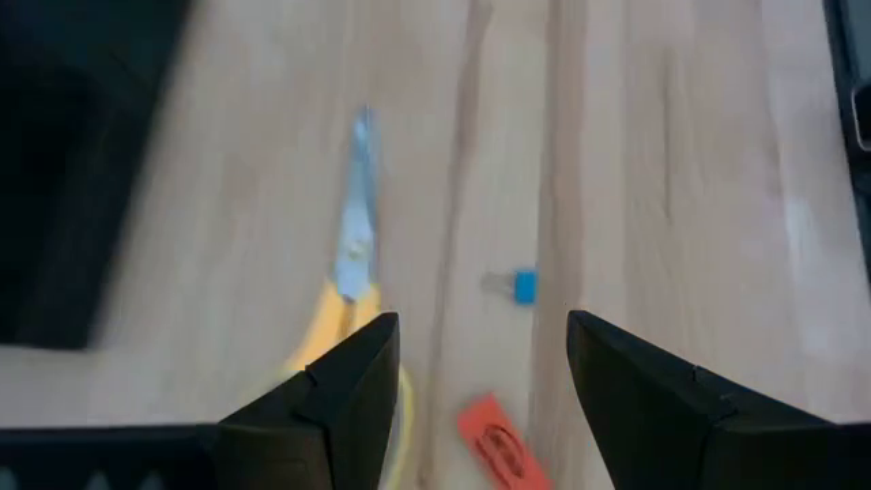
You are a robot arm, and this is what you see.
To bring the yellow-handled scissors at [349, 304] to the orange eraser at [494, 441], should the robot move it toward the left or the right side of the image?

right

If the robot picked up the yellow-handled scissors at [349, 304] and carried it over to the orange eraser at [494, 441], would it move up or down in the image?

down

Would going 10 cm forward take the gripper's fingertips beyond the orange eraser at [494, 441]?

yes

